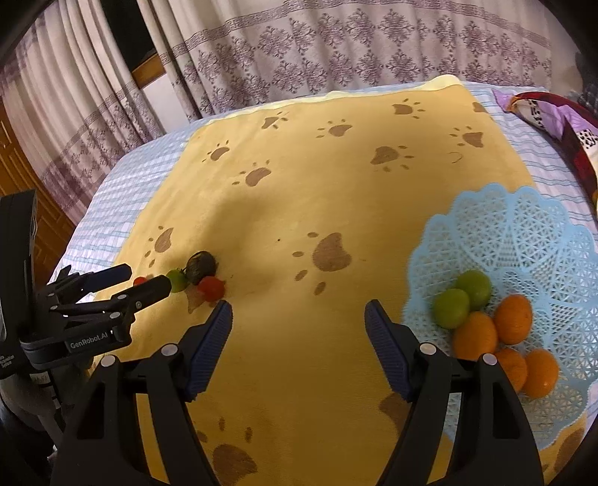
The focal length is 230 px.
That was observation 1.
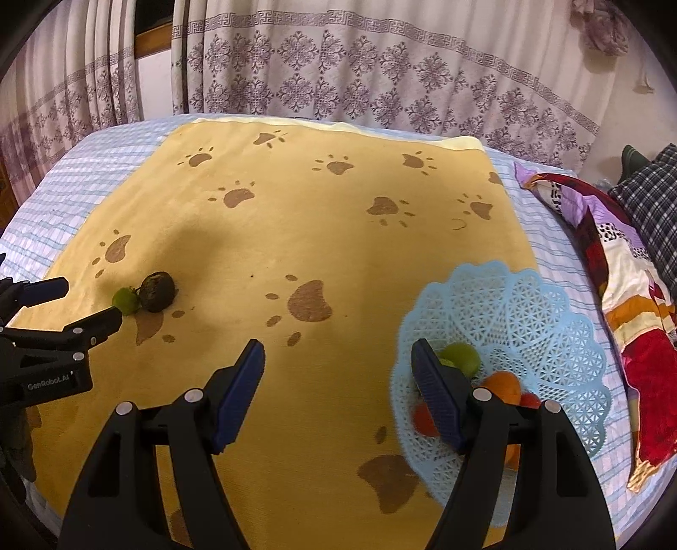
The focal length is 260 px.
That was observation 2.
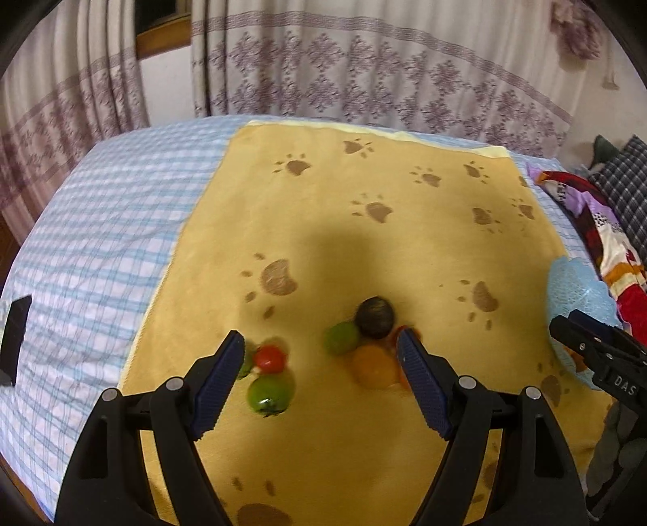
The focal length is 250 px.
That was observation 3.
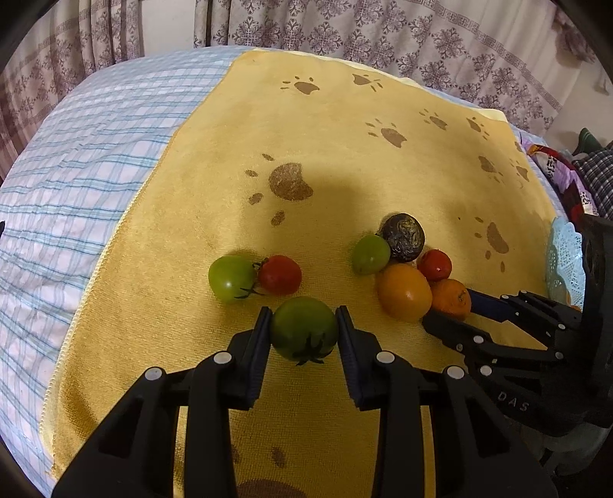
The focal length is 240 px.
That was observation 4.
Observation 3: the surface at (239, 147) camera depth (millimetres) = 412
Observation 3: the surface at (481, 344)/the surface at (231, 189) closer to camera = surface at (481, 344)
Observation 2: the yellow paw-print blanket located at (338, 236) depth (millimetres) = 283
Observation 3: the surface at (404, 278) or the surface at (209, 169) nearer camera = surface at (404, 278)
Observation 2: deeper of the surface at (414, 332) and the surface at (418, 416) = surface at (414, 332)
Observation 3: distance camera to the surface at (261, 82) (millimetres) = 586
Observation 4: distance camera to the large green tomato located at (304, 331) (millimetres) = 102
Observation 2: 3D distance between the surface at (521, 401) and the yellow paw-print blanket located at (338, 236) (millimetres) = 243
